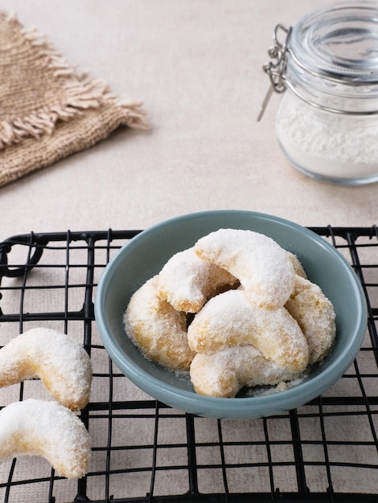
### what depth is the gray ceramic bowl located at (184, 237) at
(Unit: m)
I'd say 0.554 m.

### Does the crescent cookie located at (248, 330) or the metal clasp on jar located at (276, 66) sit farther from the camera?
I'd go with the metal clasp on jar.

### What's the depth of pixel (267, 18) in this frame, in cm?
Approximately 91.3 cm.

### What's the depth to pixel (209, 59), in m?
Roughly 0.856 m from the viewpoint.

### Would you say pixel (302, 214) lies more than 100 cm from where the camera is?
no

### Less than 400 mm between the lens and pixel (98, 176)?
no

